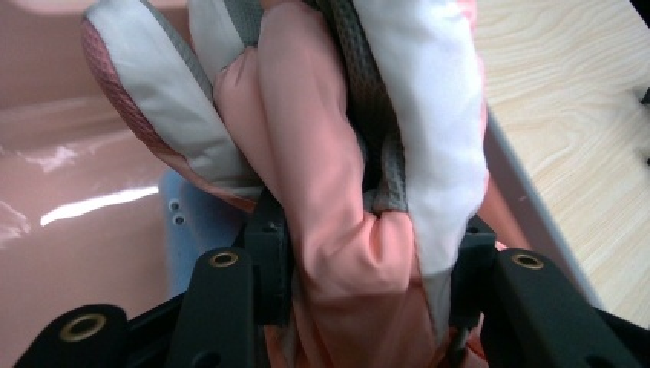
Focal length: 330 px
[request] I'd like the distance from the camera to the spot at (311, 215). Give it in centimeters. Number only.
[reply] 7.3
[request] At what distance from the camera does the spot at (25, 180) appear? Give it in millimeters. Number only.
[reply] 141
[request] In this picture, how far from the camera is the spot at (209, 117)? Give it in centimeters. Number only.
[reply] 8.2
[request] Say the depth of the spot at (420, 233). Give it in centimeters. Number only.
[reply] 7.1
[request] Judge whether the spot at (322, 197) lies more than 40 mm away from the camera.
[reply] Yep.
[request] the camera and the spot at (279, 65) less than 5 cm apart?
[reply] Nope.
